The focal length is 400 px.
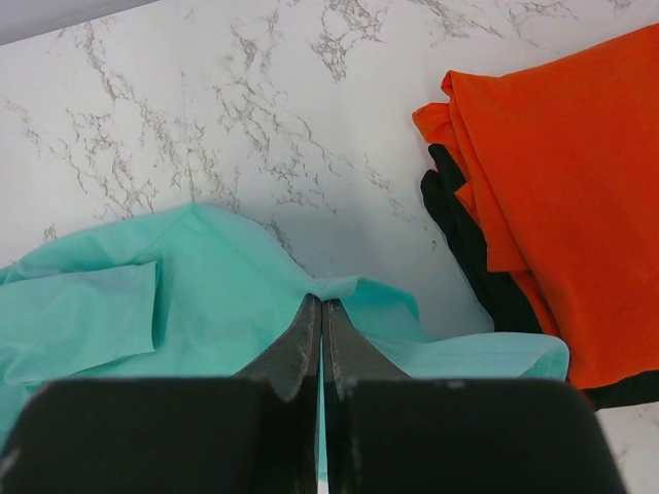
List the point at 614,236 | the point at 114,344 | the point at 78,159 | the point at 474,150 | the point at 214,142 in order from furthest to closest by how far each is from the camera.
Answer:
1. the point at 78,159
2. the point at 214,142
3. the point at 114,344
4. the point at 474,150
5. the point at 614,236

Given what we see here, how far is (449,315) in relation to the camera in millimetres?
310

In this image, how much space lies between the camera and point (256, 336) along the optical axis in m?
0.32

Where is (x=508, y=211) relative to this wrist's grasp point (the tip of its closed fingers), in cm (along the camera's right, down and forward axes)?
(11.4, -4.3, 10.0)

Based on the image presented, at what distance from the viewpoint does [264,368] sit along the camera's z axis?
0.269 feet

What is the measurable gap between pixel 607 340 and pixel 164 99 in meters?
0.41

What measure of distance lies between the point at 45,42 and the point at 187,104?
195mm

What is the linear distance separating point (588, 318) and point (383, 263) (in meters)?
0.15

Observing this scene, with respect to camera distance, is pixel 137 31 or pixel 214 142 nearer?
pixel 214 142

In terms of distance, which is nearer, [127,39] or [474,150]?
[474,150]

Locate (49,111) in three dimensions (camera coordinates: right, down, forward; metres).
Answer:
(-0.289, -0.142, 0.414)

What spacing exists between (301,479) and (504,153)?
243mm

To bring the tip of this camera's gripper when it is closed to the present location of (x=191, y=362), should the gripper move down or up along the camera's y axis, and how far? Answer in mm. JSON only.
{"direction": "down", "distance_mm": 71}

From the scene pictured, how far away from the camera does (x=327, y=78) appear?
0.36 meters

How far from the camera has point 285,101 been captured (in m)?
0.37

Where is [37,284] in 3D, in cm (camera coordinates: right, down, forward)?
(-24.7, 3.1, 34.0)

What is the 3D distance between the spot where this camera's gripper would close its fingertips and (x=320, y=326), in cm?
3.6

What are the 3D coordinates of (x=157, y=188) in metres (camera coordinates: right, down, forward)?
(-0.160, -0.055, 0.376)

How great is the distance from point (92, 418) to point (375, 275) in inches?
11.79

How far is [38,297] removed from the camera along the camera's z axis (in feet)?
1.10

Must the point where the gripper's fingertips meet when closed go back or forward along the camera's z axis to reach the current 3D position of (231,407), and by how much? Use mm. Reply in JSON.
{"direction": "back", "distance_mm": 116}

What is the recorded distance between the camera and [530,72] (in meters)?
0.28

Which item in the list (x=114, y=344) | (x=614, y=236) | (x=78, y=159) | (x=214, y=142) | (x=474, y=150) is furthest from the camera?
(x=78, y=159)

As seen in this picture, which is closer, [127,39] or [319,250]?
[319,250]

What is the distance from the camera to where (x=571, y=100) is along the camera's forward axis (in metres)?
0.26

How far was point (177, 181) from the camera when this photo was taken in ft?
1.22

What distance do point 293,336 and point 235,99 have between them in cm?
32.7
